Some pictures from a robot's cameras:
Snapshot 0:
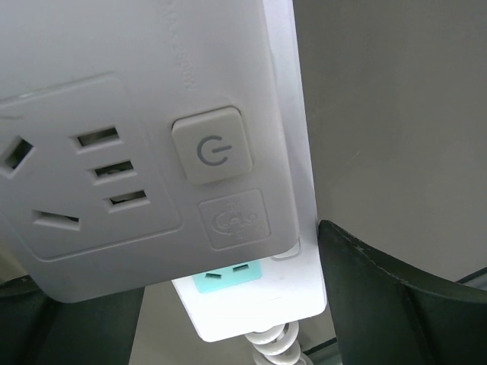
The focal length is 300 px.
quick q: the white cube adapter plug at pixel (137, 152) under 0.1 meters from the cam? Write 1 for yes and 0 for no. 1
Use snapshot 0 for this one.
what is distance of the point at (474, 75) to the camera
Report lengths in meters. 0.147 meters
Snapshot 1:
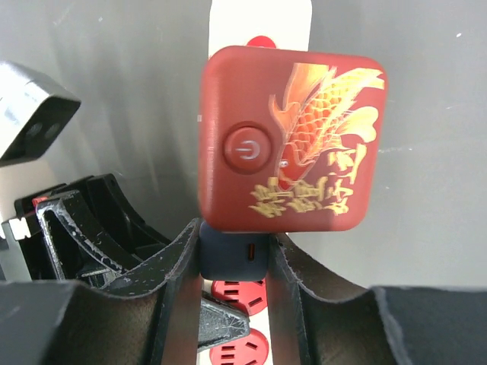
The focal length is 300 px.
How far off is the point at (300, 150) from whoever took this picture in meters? 0.095 meters
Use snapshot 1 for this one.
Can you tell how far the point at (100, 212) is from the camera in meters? 0.183 meters
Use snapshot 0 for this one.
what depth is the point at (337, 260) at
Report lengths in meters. 0.117 meters
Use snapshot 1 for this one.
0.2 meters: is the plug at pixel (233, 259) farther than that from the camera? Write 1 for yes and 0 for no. 0
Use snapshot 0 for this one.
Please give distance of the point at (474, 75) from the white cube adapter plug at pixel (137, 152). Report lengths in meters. 0.167 meters
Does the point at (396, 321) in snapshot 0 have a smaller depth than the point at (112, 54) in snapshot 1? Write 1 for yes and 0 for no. 1
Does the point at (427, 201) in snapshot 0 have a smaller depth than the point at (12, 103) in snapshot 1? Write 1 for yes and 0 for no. 0
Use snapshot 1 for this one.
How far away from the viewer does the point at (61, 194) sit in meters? 0.136 meters
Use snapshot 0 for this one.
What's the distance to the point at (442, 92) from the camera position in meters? 0.148 meters
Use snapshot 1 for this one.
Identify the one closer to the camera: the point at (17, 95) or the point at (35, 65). the point at (17, 95)
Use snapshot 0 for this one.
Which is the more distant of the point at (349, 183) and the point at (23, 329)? the point at (349, 183)
